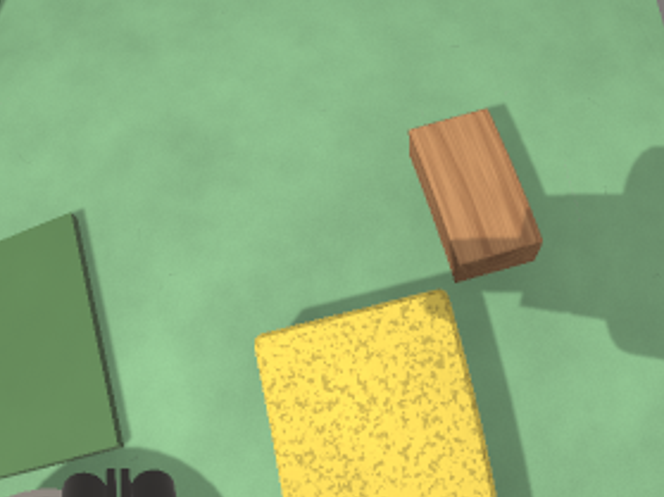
Could you estimate how far the tile @ x=1, y=362 is from the camera in mm? 255 mm.
Guess how far the sponge @ x=384, y=467 is from the lens. Use mm. 212 mm.
What's the camera's distance to the spot at pixel x=165, y=58 in mm? 305 mm.
How far is the block @ x=474, y=196 from me, looking through this camera in mm? 246 mm.
What distance separates the sponge @ x=384, y=467 from the tile @ x=1, y=362 in mm? 155 mm.
At what distance from the camera does the spot at pixel x=165, y=108 appear in mm? 295 mm.
how far away is the spot at pixel x=29, y=262 from the camera in this shot
Use mm. 269 mm.
